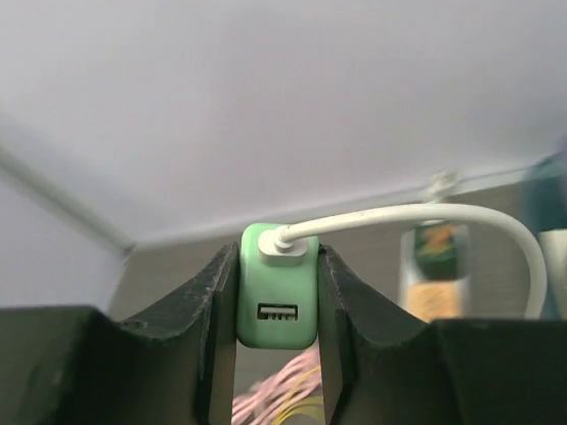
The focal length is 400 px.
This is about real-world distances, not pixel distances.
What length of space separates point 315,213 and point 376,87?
0.29 metres

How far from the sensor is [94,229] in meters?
0.97

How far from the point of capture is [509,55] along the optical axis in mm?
472

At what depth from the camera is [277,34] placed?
0.50 meters

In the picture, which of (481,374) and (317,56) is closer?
(481,374)

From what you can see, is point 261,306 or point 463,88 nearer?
point 261,306

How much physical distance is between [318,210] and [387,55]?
33.1 centimetres

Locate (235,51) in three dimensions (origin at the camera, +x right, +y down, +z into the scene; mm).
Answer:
(-64, -216, 535)

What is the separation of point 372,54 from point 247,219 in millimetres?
443

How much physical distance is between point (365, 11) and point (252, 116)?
230mm

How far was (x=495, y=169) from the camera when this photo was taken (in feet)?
2.00

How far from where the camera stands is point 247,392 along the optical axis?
60.3 cm

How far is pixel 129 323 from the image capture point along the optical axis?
0.248 ft

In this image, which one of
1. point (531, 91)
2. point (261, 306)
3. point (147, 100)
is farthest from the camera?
point (147, 100)

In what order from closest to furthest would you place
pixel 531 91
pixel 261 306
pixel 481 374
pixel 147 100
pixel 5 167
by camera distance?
pixel 481 374 → pixel 261 306 → pixel 531 91 → pixel 147 100 → pixel 5 167

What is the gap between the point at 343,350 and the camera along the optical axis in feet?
0.28

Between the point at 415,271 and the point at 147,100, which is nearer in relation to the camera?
the point at 415,271

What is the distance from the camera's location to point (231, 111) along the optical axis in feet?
2.03

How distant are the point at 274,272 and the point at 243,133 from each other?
21.52 inches

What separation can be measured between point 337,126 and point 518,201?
28.4 centimetres

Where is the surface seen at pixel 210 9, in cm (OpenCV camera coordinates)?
(-9.1, -25.3, 49.5)

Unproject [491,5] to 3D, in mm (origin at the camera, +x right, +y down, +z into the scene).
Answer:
(230, -228, 432)

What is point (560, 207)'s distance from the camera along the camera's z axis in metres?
0.48
